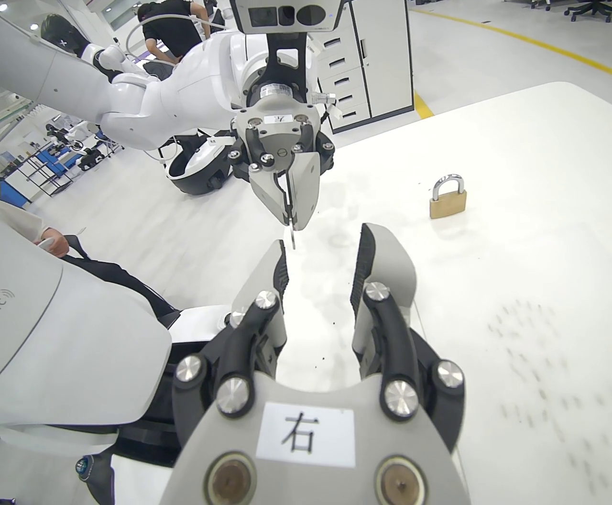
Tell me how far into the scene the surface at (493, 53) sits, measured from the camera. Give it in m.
2.34

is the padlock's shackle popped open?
no, it looks closed

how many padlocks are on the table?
just one

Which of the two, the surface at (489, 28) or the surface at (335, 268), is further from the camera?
surface at (489, 28)

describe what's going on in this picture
a gripper with two fingers reaches over a white tabletop, facing another robot arm whose gripper seems to hold something thin. a small lock sits off to the right on the table. behind them is a bright workspace with cabinets, a yellow floor line and a couple of people partly in view.

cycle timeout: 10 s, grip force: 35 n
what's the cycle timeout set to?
the cycle timeout is set to 10 s.

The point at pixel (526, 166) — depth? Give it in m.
0.31

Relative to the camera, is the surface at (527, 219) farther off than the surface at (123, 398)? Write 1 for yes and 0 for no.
0

